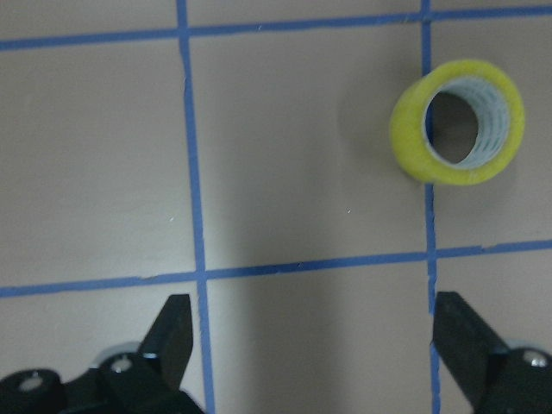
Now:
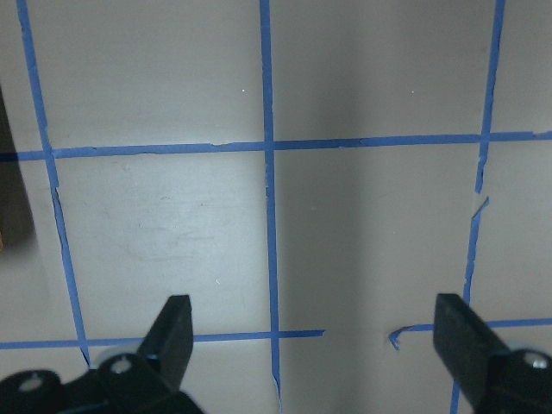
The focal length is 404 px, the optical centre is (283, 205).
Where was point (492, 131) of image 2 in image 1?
[437, 247]
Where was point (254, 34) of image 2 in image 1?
[181, 165]
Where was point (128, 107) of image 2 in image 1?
[49, 242]
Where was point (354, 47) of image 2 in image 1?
[284, 171]
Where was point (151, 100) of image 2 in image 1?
[74, 234]
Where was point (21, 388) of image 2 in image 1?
on the gripper
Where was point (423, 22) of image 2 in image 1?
[351, 145]
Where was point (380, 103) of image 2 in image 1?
[316, 225]
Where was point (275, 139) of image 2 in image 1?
[207, 268]
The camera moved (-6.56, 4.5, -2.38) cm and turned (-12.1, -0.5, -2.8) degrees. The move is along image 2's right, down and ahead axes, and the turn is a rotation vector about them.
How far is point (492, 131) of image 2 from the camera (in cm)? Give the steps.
Same point in image 1: (437, 247)
Lens distortion: small
Corrected for the turn = (437, 247) rotated by (12.1, 0.5, 2.8) degrees = (441, 169)
Disparity in x = 441 - 492 = -51 px
Pixels from centre = 441 - 283 = 158 px
Depth = (focal length × move right - pixels from centre × move ahead) / disparity = (404 × (-6.56) - 158 × (-2.38)) / (-51) = (-2650.24 - (-376.04)) / (-51) = -2274.2 / (-51) = 44.6 cm
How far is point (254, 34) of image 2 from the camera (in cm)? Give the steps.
Same point in image 1: (181, 165)
Lens distortion: small
Corrected for the turn = (181, 165) rotated by (12.1, 0.5, 2.8) degrees = (184, 71)
Disparity in x = 184 - 254 = -70 px
Pixels from centre = 184 - 283 = -99 px
Depth = (focal length × move right - pixels from centre × move ahead) / disparity = (404 × (-6.56) - (-99) × (-2.38)) / (-70) = (-2650.24 - 235.62) / (-70) = -2885.86 / (-70) = 41.2 cm
